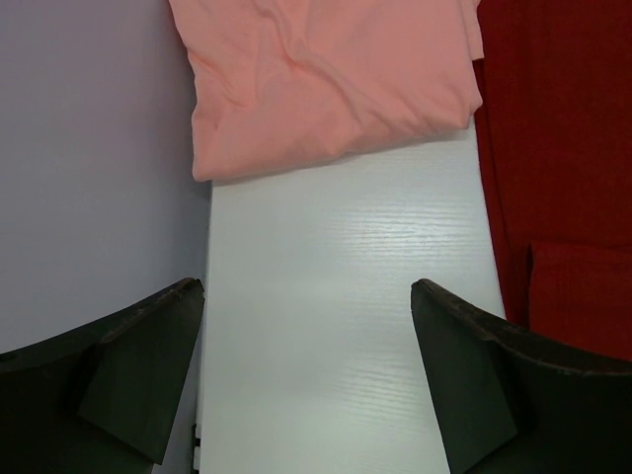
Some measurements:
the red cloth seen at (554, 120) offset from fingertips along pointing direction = 0.164m
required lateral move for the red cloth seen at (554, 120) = Right
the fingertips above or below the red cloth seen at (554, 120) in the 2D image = Below
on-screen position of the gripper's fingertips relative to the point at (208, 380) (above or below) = Above
